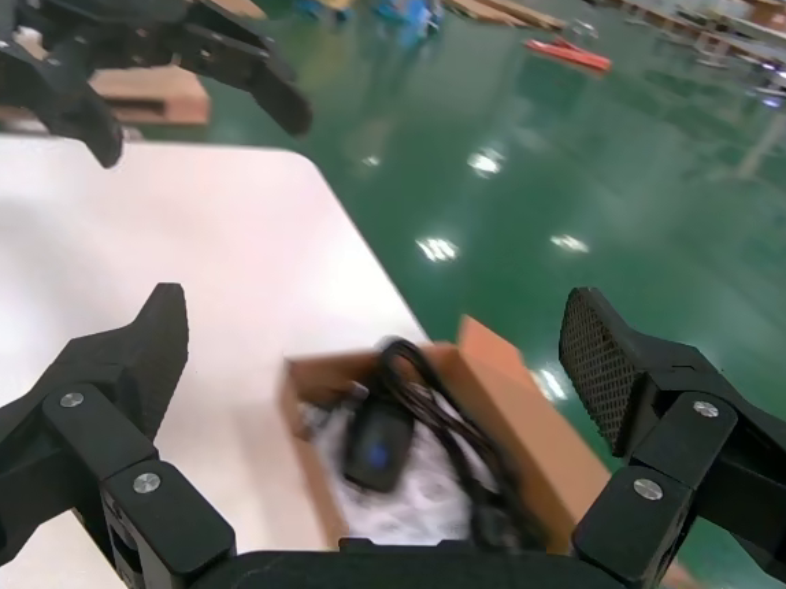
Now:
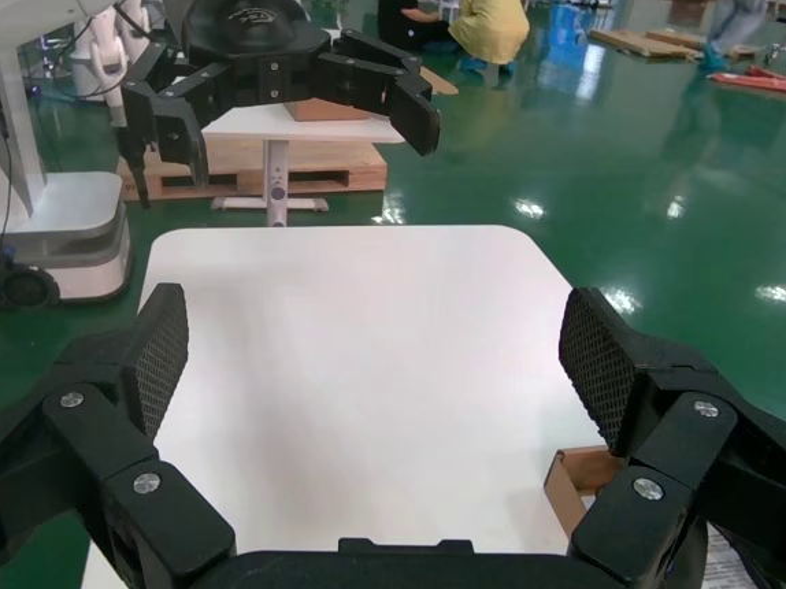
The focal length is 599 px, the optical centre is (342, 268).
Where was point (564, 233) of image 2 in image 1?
[390, 180]
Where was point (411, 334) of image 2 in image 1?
[169, 254]
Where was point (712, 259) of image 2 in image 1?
[511, 209]
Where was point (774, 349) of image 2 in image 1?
[552, 290]
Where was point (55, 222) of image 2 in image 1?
out of view
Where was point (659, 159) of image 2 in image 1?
[475, 115]
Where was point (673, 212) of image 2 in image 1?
[482, 165]
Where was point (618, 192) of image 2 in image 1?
[436, 143]
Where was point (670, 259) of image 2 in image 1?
[475, 208]
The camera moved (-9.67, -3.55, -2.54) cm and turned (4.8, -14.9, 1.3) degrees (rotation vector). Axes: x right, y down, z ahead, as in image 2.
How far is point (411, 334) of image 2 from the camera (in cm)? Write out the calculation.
Same point in image 1: (169, 254)
Lens distortion: small
With the camera's turn undone = (169, 254) rotated by (-4.8, 14.9, -1.3) degrees = (330, 306)
Parallax in x = 330 - 411 = -81 px
Pixels from centre = 330 - 342 = -12 px
Depth = (focal length * move right - pixels from centre * move ahead) / parallax = (599 * (-9.67) - (-12) * (-2.54)) / (-81) = (-5792.33 - 30.48) / (-81) = -5822.81 / (-81) = 71.9 cm
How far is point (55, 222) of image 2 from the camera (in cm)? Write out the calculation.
Same point in image 1: out of view, so can't triangulate
Depth by eye ≈ 180.9 cm
